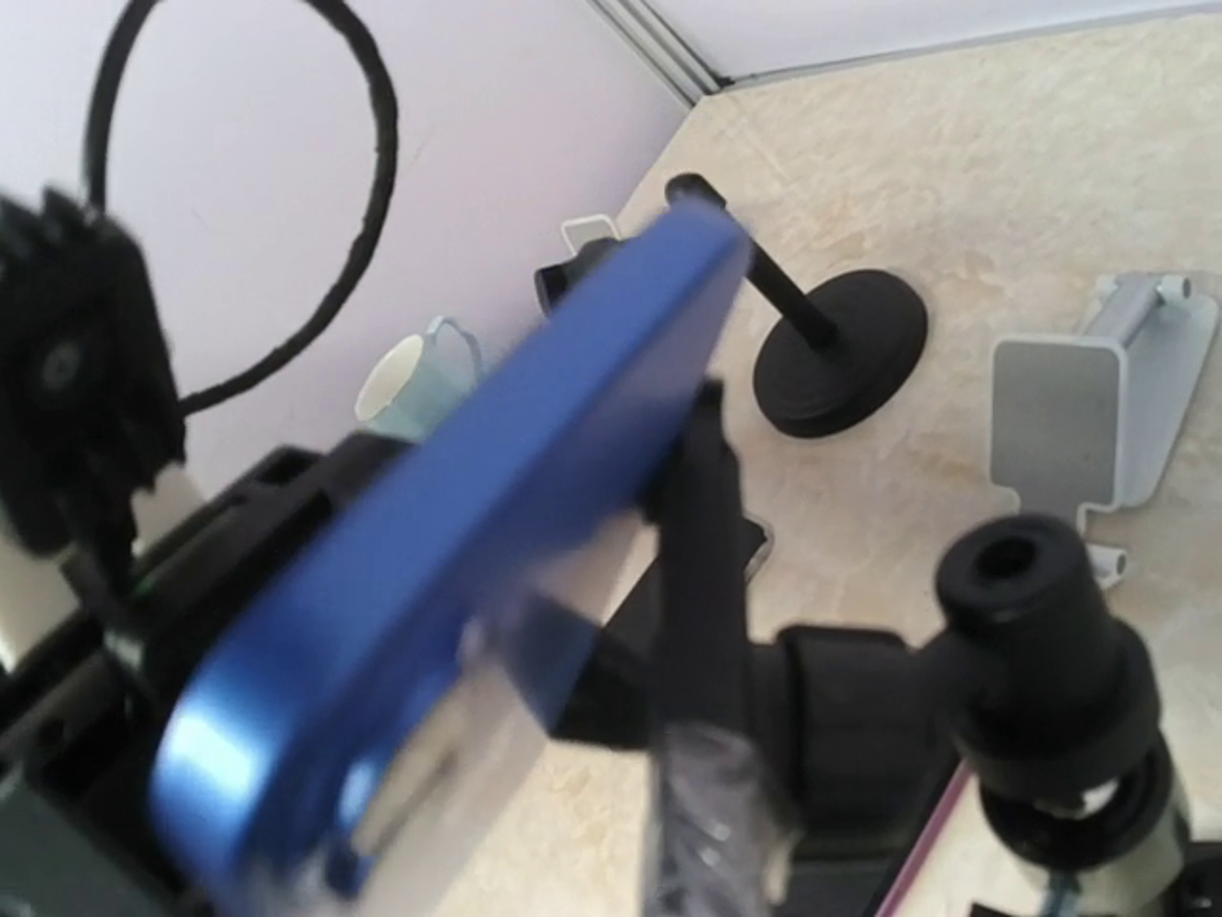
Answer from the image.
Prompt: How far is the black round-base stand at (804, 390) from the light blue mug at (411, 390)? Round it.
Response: 31 centimetres

